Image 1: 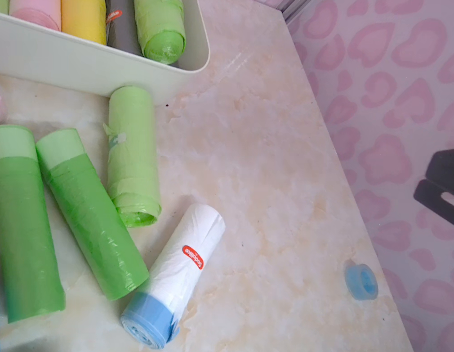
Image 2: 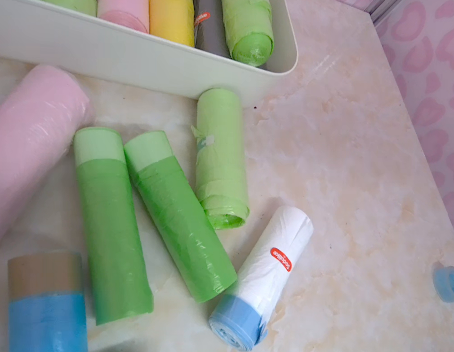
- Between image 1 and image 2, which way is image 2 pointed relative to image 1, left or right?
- left
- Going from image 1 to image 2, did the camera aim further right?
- no
